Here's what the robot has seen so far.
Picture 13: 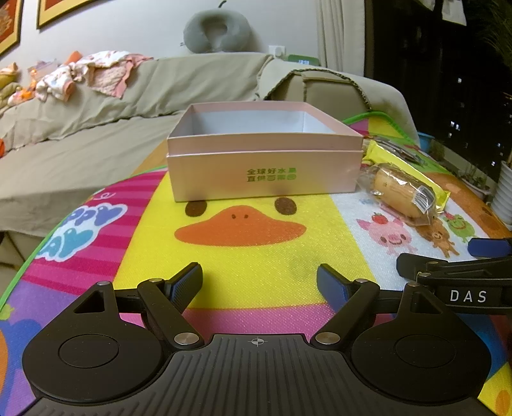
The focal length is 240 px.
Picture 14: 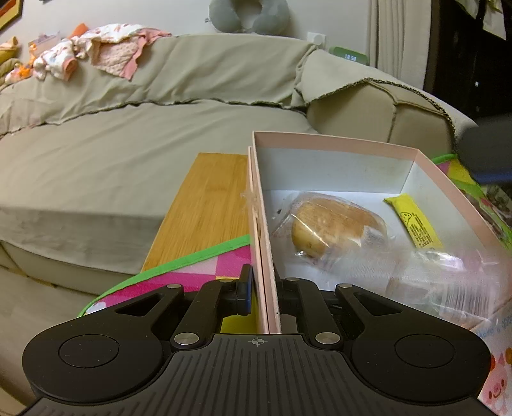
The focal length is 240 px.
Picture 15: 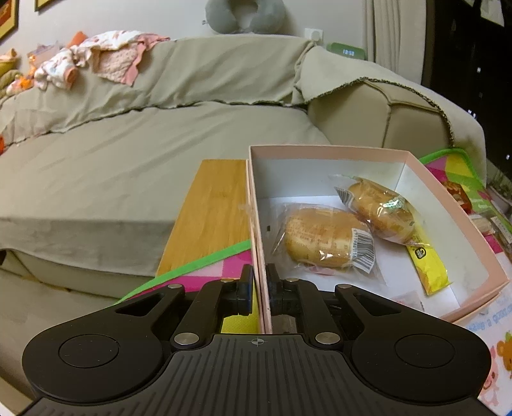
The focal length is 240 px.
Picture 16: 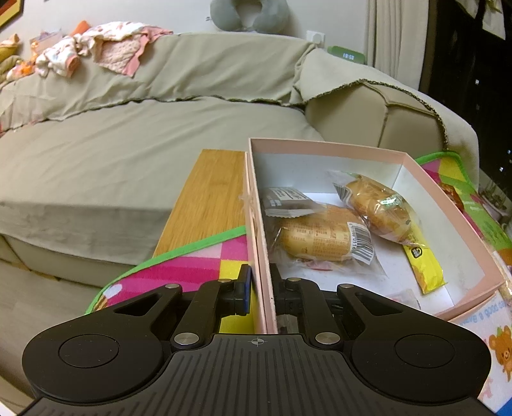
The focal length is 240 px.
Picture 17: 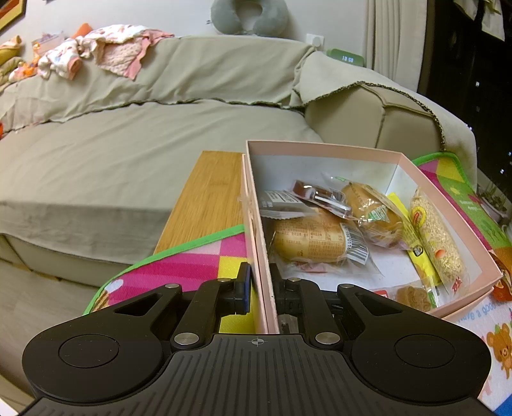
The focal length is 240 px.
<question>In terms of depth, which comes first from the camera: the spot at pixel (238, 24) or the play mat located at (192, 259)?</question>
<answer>The play mat located at (192, 259).</answer>
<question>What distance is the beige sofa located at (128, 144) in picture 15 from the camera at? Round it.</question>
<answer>55cm, roughly.</answer>
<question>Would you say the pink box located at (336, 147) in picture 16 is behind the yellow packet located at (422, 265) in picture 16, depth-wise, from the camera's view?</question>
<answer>Yes.</answer>
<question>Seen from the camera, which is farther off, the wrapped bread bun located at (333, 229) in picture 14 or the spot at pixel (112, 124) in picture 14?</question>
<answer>The spot at pixel (112, 124) in picture 14 is further.</answer>
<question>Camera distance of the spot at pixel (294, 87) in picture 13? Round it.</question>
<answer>The depth is 50cm.</answer>
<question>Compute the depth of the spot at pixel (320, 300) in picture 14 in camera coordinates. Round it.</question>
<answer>Roughly 8cm from the viewpoint.</answer>
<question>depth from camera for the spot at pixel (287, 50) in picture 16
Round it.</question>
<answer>About 73cm from the camera.</answer>
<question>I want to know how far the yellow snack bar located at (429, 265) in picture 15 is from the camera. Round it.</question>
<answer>Estimated at 18cm.</answer>
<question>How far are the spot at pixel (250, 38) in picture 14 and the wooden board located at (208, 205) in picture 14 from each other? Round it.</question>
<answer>Around 77cm.</answer>
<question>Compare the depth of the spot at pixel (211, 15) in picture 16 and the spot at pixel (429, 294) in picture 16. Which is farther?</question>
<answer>the spot at pixel (211, 15) in picture 16</answer>
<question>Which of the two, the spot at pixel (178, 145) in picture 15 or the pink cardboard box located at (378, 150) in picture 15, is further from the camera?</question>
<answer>The spot at pixel (178, 145) in picture 15 is the more distant one.</answer>
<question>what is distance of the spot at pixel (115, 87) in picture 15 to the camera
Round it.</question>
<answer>Its depth is about 74cm.</answer>
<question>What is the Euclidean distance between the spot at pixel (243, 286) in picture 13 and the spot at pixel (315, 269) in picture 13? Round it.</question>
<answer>5cm</answer>
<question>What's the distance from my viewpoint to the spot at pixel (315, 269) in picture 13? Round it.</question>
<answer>Estimated at 17cm.</answer>
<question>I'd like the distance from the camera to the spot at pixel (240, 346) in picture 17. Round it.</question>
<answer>Its depth is about 6cm.</answer>
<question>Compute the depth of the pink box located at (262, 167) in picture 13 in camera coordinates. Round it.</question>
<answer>It's roughly 22cm from the lens.</answer>
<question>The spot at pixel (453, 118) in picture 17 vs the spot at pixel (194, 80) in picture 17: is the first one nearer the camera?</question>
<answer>Yes.</answer>
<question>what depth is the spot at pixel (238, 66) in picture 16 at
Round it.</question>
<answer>Roughly 76cm.</answer>
